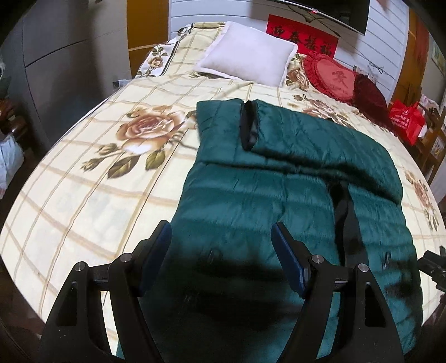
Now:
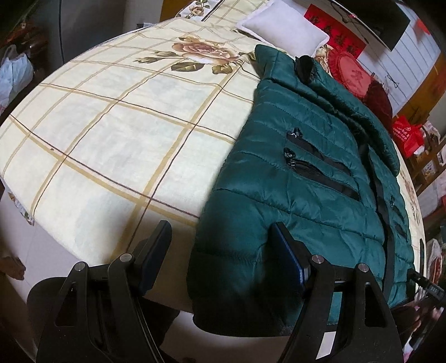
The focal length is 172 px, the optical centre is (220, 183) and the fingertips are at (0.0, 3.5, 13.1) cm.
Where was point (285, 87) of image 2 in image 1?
[220, 165]
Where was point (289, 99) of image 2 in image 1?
[219, 191]
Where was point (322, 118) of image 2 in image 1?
[272, 197]
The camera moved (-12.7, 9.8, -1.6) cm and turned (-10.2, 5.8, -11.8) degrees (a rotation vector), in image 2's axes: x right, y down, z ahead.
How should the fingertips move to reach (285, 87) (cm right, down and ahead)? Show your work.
Same point in image 1: (220, 165)
Lens distortion: too large to triangulate
Depth by eye ~ 25.1 cm
Right of the camera ~ 11.3 cm
Down from the camera ~ -16.6 cm
From the fingertips = (right, down, depth) - fingertips = (11.3, -16.6, 25.1) - (0.0, 3.5, 13.1) = (11.3, -20.1, 12.0) cm
Between the fingers? no
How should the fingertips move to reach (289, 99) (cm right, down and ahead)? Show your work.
Same point in image 1: (219, 191)
Lens distortion: too large to triangulate
Depth by eye ~ 22.5 cm
Right of the camera ~ 10.5 cm
Down from the camera ~ -12.7 cm
From the fingertips = (right, down, depth) - fingertips = (10.5, -12.7, 22.5) - (0.0, 3.5, 13.1) = (10.5, -16.2, 9.4) cm
Between the fingers? no
